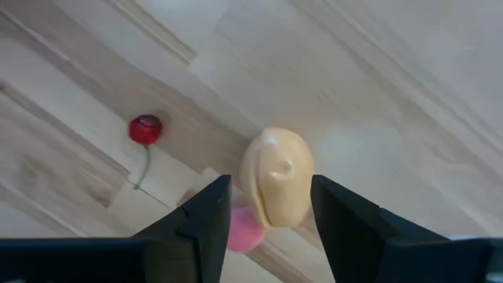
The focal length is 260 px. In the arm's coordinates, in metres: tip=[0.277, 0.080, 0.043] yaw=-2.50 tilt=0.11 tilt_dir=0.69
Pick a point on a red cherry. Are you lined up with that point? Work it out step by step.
Red cherry: at (145, 130)
Spot straight below the gripper: (278, 163)
Error right in the image ≈ -0.083 m
Error up in the image ≈ 0.009 m
Image right, in the arm's axes = (cos(yaw), sin(yaw)) = (cos(-2.50), sin(-2.50)) = (-0.801, -0.598)
Image up, in the arm's axes = (-sin(yaw), cos(yaw)) = (0.598, -0.801)
Move = error right × image right + error up × image up = -0.083 × (-0.801, -0.598) + 0.009 × (0.598, -0.801) = (0.072, 0.042) m
Target = tip + move = (0.277, 0.080) + (0.072, 0.042) = (0.349, 0.122) m
Length of the move = √(0.072² + 0.042²) = 0.083 m
Lined up (within 0.02 m)? 0.083 ≥ 0.02, so no
